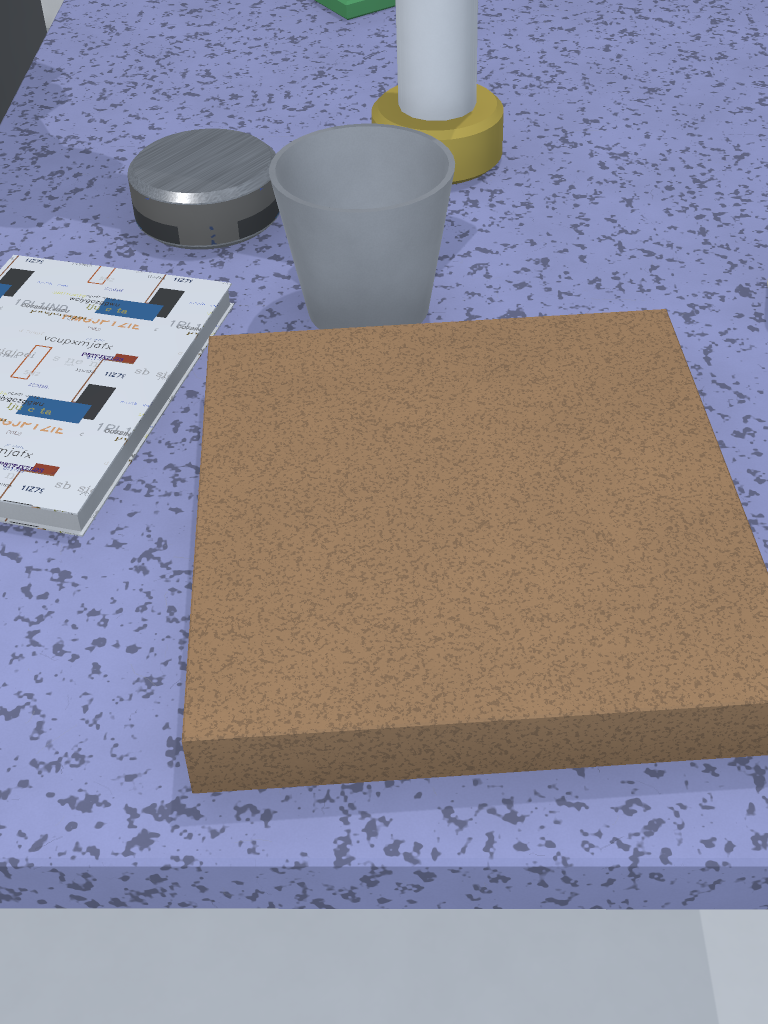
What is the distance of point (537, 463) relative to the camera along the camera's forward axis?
1.850 feet

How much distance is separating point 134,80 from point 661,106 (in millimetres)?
355

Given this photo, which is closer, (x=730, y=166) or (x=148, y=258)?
(x=148, y=258)

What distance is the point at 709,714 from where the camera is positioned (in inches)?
18.43

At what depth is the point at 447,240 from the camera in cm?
75.9

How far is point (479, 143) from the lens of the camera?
2.600 feet

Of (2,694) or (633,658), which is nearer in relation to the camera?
(633,658)

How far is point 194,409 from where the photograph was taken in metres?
0.650

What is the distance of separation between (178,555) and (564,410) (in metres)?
0.177

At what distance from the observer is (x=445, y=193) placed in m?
0.646

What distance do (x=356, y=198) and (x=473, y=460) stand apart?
20.7cm

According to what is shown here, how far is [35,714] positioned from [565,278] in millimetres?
372

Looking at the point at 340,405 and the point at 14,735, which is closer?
the point at 14,735

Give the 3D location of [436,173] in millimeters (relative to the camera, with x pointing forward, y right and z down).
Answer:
(677, 26, -169)

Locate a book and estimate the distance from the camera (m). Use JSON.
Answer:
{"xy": [88, 378], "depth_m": 0.648}

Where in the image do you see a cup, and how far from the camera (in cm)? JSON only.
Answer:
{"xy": [364, 244], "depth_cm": 63.8}

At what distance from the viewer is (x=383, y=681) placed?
1.567ft

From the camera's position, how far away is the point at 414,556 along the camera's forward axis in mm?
525

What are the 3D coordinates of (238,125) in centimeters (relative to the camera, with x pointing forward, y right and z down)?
(87.4, -9.4, -24.8)
